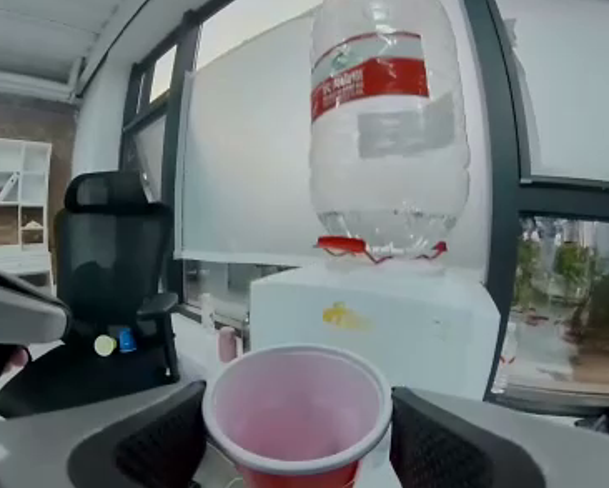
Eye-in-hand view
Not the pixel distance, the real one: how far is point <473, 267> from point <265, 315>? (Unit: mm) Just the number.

672

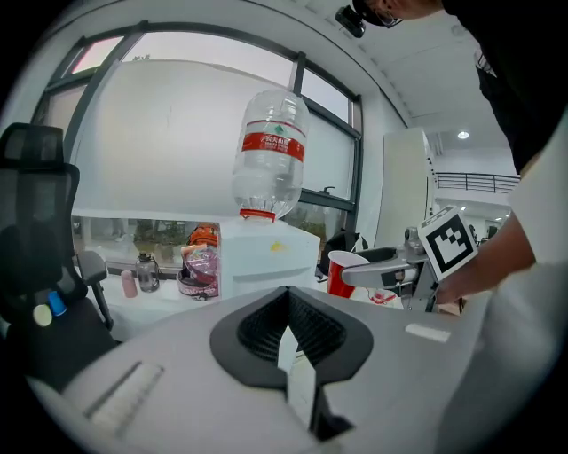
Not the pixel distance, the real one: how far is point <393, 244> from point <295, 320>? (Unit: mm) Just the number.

1313

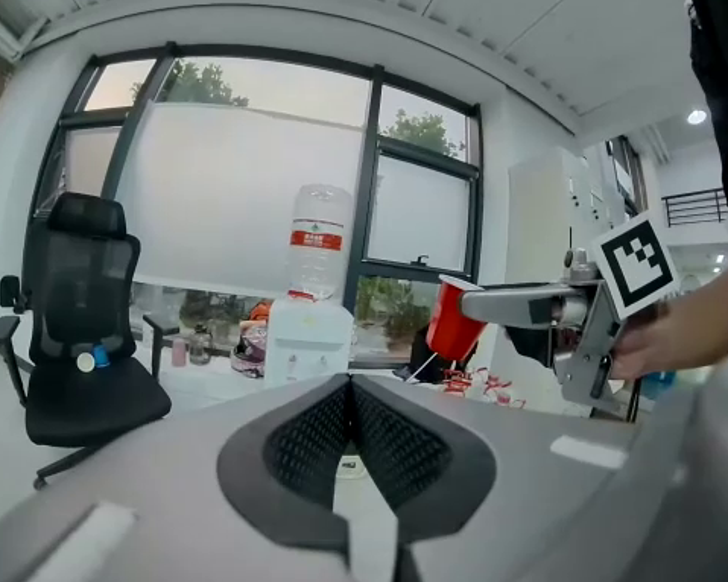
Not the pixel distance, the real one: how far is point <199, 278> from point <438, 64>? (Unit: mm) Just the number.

2214

